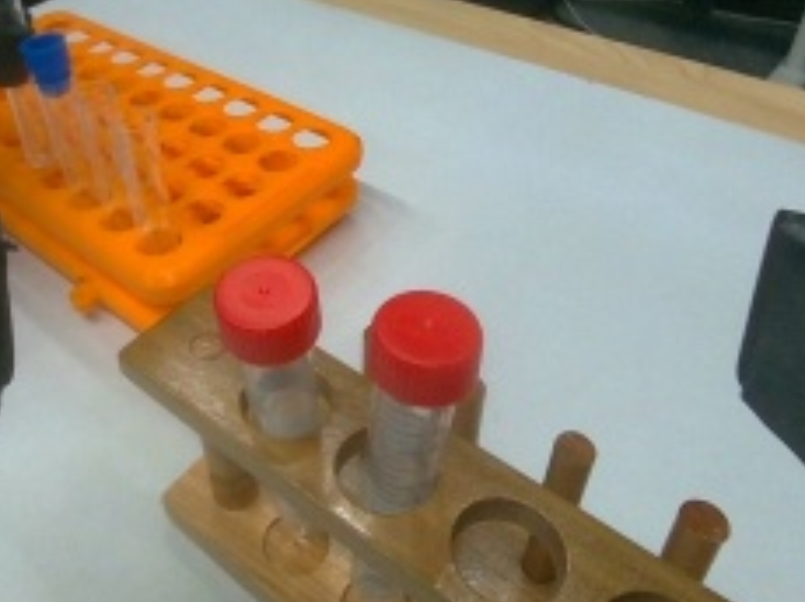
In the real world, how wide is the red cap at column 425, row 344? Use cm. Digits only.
2.0
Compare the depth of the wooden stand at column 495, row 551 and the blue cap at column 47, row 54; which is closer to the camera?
wooden stand
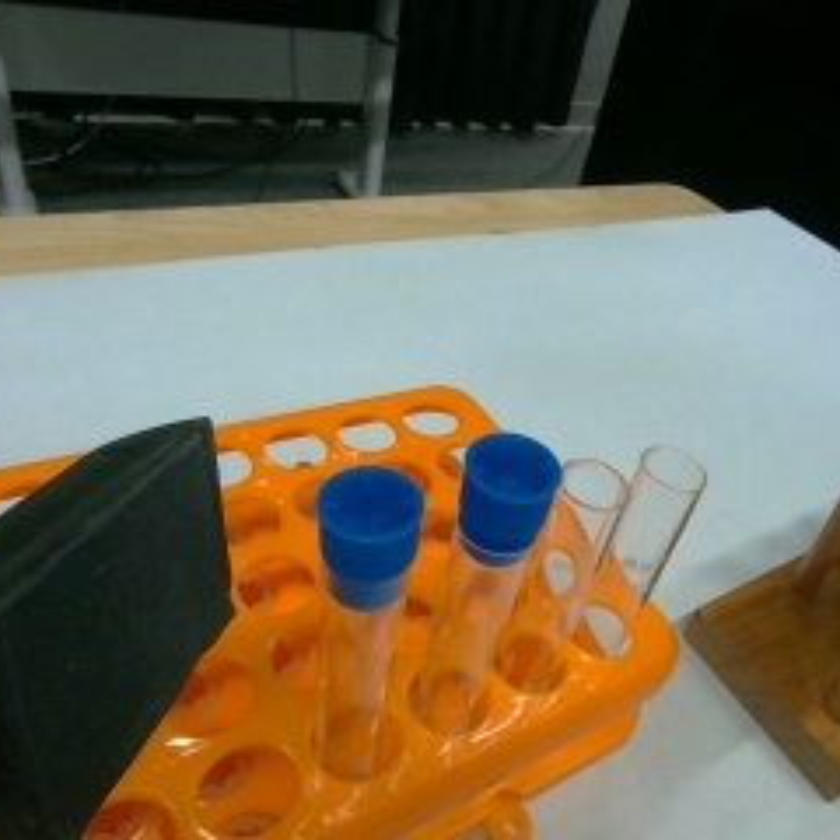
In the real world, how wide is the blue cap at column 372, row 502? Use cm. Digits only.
1.4
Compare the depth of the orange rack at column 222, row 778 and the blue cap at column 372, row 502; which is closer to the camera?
blue cap
